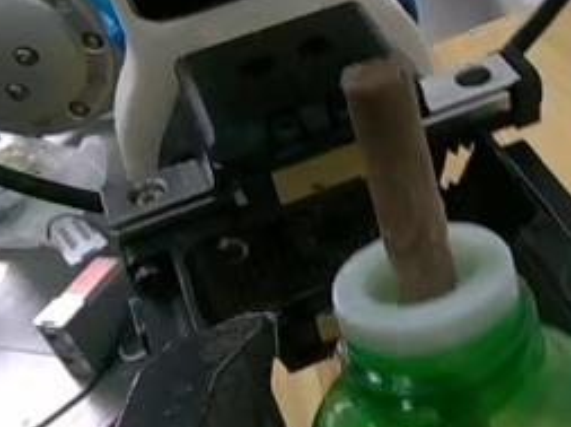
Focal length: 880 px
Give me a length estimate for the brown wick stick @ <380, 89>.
2.6 cm

